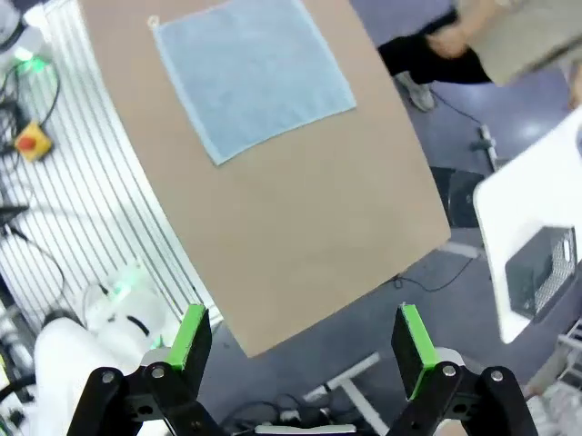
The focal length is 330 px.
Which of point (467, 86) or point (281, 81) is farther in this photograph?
point (467, 86)

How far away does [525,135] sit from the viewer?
200.8 centimetres

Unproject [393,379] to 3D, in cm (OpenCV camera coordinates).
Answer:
(64.9, 99.2, 189.1)

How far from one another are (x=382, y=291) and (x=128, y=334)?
1.50 metres

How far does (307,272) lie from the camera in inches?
28.02

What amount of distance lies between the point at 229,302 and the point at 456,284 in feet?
5.72

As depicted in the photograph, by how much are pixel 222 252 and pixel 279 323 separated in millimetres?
203

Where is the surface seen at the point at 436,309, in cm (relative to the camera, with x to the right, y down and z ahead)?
(90.8, 53.5, 190.3)

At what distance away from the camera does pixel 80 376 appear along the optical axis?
34.4 cm

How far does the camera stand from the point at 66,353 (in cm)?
35.0

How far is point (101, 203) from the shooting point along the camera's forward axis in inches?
27.97

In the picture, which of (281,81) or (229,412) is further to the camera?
(229,412)

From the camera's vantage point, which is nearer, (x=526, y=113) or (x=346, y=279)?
(x=346, y=279)

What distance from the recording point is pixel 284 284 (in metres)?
0.70

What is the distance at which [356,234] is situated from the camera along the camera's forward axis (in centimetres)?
73.3

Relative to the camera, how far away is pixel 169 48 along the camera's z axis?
1.947ft

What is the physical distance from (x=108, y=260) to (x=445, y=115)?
1.92 meters

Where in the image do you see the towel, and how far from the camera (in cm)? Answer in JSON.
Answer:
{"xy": [250, 74], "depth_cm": 64.1}
